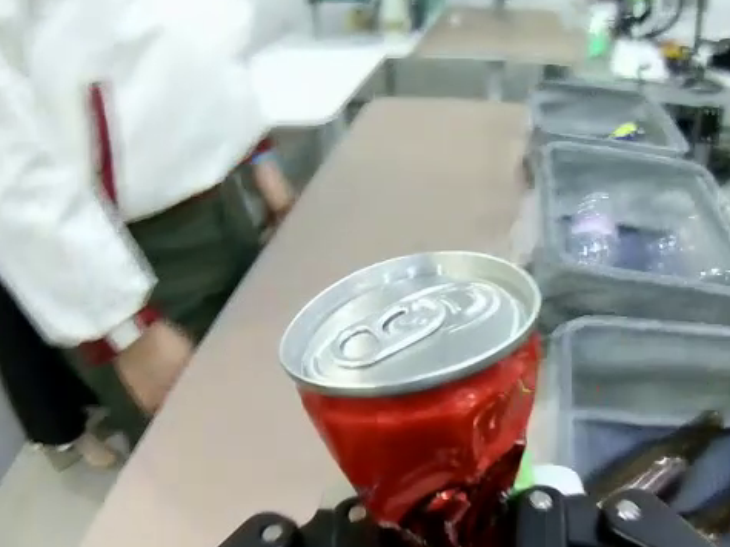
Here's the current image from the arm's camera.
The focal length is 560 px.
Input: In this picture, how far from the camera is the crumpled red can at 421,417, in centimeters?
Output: ~8.8 centimetres
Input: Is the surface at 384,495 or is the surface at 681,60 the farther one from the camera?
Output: The surface at 681,60
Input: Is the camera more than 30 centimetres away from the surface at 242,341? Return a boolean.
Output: True
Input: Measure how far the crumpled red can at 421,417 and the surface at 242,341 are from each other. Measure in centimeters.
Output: ~46.2 centimetres
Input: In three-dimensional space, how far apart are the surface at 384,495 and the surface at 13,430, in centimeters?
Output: ~185.4 centimetres
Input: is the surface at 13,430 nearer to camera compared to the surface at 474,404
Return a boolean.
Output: False
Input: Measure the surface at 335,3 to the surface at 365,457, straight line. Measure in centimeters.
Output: ~226.3 centimetres
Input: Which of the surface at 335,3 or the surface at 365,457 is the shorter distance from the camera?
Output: The surface at 365,457
